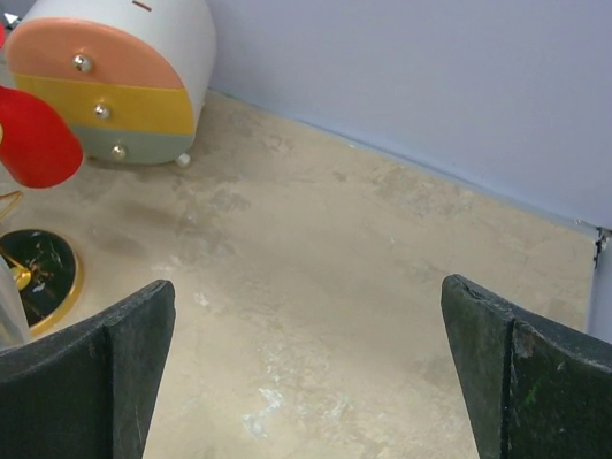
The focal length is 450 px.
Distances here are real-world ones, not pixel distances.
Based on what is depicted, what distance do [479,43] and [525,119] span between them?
0.429ft

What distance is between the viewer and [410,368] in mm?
574

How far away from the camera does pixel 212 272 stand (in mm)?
630

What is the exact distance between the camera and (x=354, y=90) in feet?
2.32

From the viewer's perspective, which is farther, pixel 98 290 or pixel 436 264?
pixel 436 264

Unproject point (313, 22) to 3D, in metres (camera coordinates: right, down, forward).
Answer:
(0.011, -0.294, 0.642)

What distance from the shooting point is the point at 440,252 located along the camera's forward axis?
0.66 meters

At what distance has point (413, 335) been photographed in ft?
1.96

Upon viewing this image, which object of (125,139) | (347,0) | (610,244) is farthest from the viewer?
(610,244)

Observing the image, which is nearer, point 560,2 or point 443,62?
point 560,2

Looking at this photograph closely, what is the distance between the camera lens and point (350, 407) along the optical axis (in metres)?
0.55

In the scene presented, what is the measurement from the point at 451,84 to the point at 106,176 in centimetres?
53.4

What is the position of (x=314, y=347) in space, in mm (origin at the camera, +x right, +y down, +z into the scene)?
(11, 153, 582)

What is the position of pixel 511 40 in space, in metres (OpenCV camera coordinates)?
(0.252, -0.231, 0.548)

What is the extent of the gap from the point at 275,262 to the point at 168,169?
0.24 metres

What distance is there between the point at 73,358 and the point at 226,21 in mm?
711

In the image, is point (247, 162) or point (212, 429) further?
point (247, 162)

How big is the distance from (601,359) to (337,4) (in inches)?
24.43

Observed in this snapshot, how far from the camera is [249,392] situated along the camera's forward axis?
0.55 m

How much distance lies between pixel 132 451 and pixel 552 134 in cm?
66.7

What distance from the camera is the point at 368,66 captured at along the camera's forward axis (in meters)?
0.66

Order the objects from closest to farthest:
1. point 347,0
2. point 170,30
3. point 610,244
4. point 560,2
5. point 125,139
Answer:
point 560,2, point 170,30, point 347,0, point 125,139, point 610,244

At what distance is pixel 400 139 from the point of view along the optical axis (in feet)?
2.44
